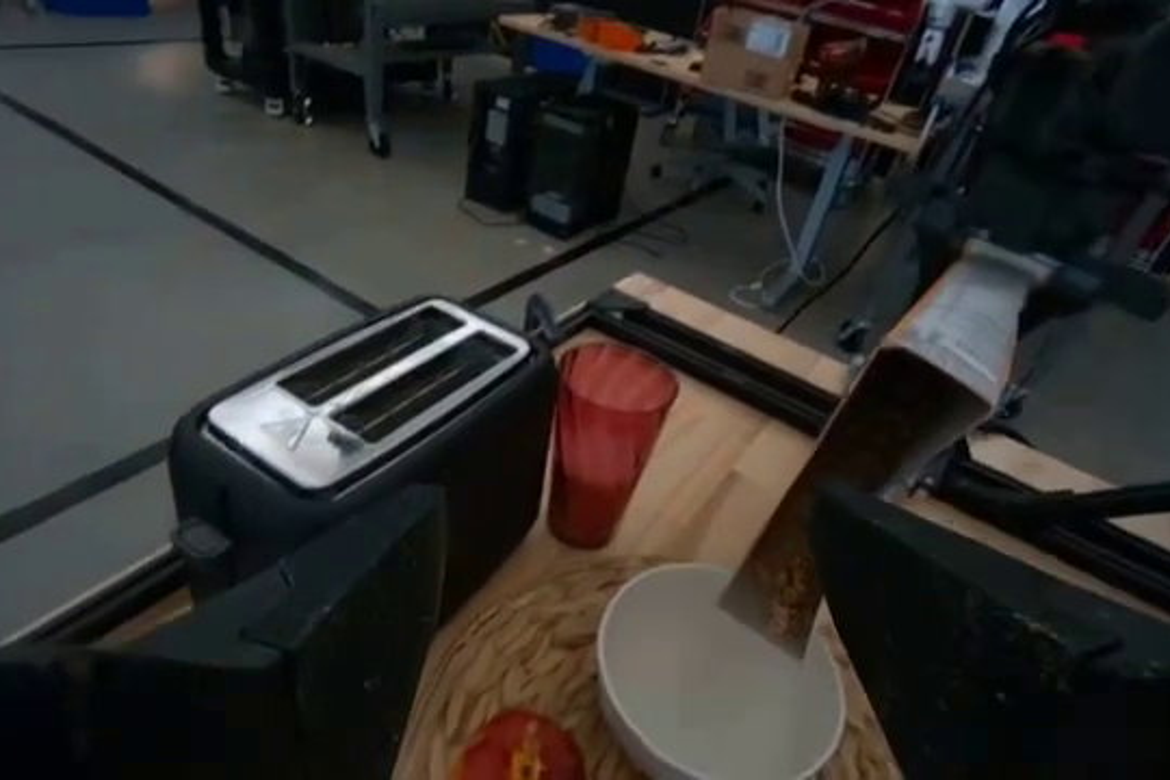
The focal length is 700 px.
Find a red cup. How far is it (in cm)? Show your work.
Pixel: (618, 388)
Opposite edges: (605, 544), (620, 346)
Apparent size = √((620 − 605)² + (544 − 346)²) = 199 px
Real size ≈ 16.7 cm
Depth = focal length × real size / apparent size = 700 × 16.7 / 199 = 58.7 cm
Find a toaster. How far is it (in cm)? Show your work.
Pixel: (410, 401)
Opposite edges: (172, 436), (544, 466)
Apparent size = √((544 − 172)² + (466 − 436)²) = 373 px
Real size ≈ 24.6 cm
Depth = focal length × real size / apparent size = 700 × 24.6 / 373 = 46.2 cm
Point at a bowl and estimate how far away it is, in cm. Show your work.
Pixel: (724, 711)
Opposite edges: (601, 671), (837, 671)
Apparent size = 837 − 601 = 236 px
Real size ≈ 14.7 cm
Depth = focal length × real size / apparent size = 700 × 14.7 / 236 = 43.6 cm
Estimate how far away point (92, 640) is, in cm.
44.8
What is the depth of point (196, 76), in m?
4.121
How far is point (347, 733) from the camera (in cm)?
7.0
